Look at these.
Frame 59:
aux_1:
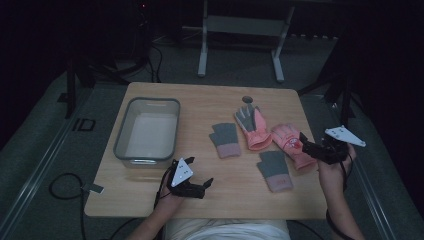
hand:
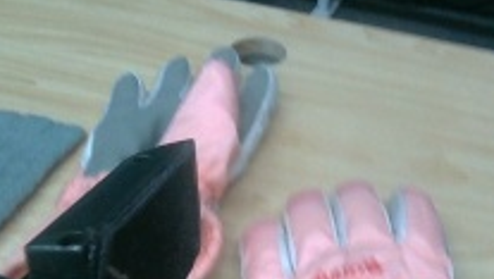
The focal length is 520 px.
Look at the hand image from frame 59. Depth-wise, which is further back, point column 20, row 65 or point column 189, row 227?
point column 20, row 65

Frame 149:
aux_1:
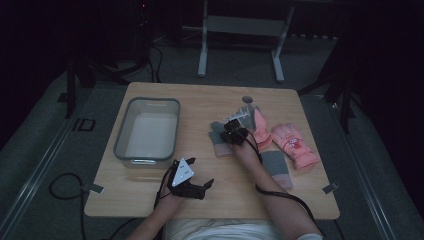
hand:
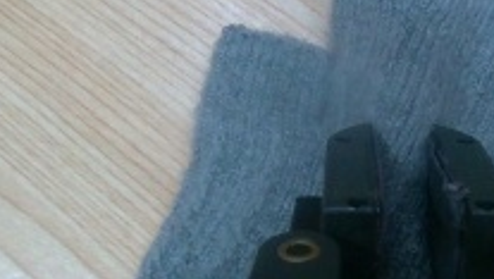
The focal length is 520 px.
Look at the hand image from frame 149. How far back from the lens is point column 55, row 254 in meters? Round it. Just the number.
0.12

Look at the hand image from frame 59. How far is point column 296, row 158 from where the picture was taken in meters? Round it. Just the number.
0.36

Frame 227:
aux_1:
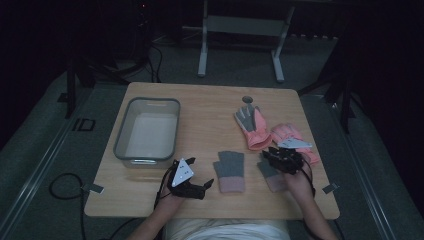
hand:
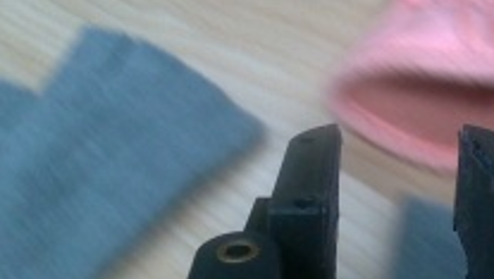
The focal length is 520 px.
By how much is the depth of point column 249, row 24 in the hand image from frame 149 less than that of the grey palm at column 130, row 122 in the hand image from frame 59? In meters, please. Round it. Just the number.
0.20

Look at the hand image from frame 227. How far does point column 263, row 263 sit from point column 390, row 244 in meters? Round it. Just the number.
0.11

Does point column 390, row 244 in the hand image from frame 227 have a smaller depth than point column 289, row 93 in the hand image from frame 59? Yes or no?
Yes.

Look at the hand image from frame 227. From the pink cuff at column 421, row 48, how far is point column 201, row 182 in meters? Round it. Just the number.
0.09

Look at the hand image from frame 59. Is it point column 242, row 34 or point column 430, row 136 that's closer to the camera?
point column 430, row 136

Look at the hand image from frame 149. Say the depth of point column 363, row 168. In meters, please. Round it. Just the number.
0.08

